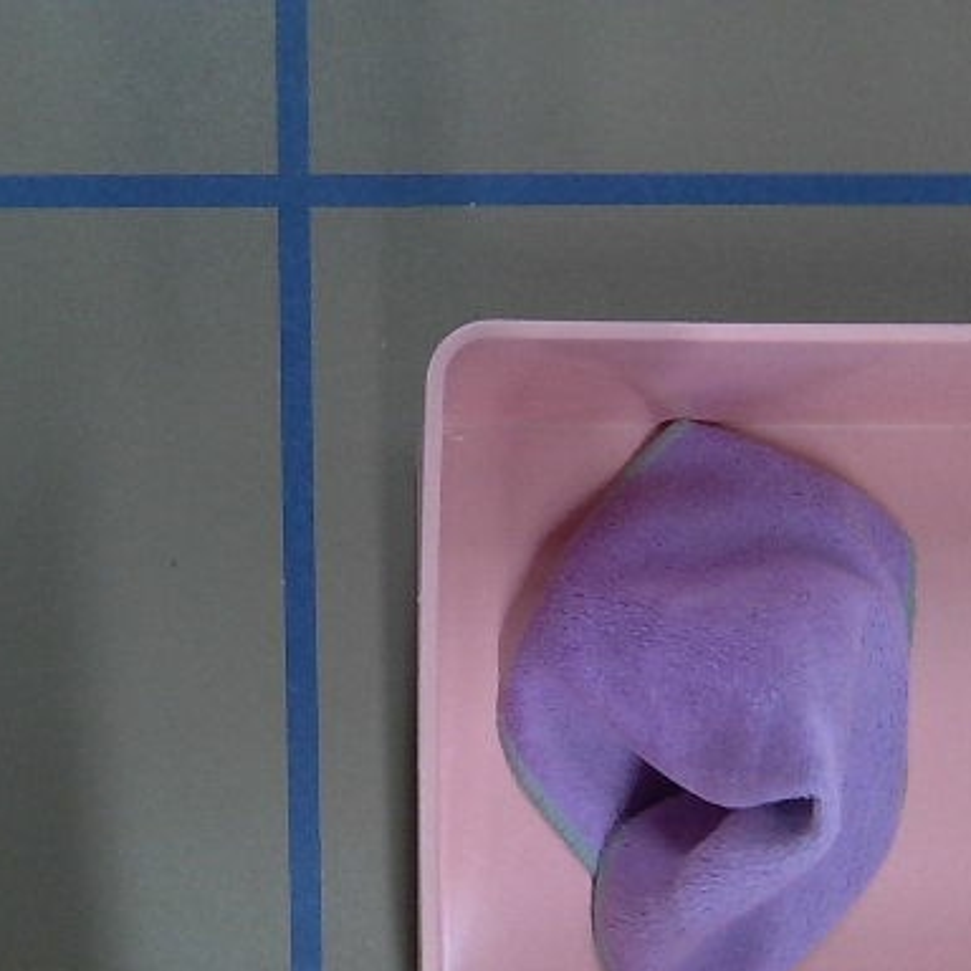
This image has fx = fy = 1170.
The width of the purple cloth is 0.136 m.
The z-distance from the camera to the purple cloth is 0.309 m.
